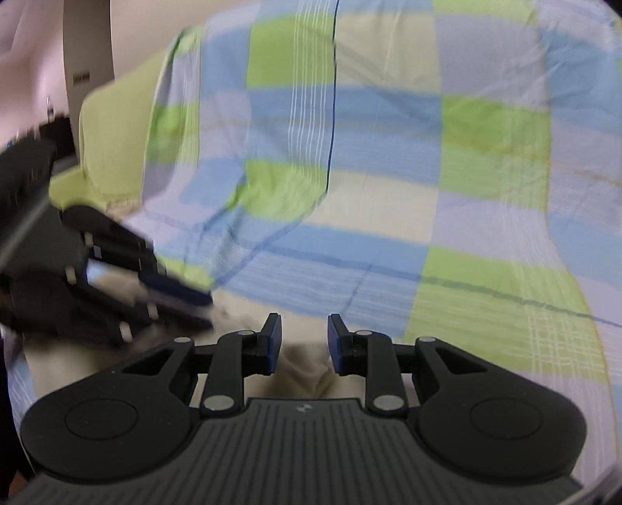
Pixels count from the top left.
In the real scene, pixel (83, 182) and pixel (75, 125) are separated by 61.9 inches, point to point.
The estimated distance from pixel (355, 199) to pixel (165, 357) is 14.7 inches.
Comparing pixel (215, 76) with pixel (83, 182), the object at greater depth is pixel (83, 182).
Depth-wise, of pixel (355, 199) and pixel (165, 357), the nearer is pixel (165, 357).
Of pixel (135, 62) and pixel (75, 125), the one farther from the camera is pixel (75, 125).
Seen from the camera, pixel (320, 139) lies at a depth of 18.0 inches.
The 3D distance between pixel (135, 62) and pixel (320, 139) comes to 50.3 inches.
